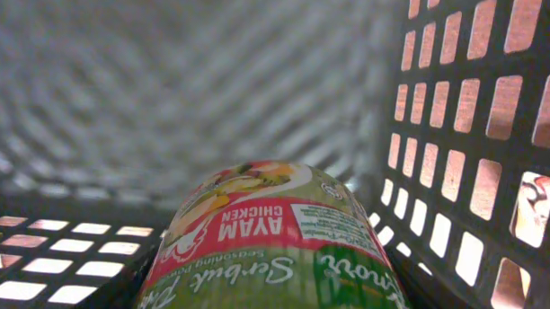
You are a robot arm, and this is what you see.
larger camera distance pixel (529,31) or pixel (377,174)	pixel (377,174)
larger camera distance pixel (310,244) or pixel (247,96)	pixel (247,96)
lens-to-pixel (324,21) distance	224mm
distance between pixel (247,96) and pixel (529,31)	176mm
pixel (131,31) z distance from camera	232mm
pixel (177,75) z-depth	238mm
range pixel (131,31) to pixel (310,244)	240mm
